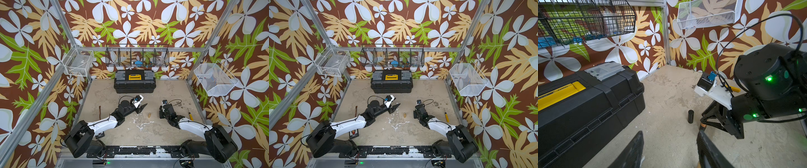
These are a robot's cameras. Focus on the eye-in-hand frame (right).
Can you see if the toolbox at 588,94 is left of the fingertips? (Y/N) Answer: Y.
Would the hand remain short of the toolbox at 588,94 following a 0.05m forward move along its axis? (Y/N) Answer: Y.
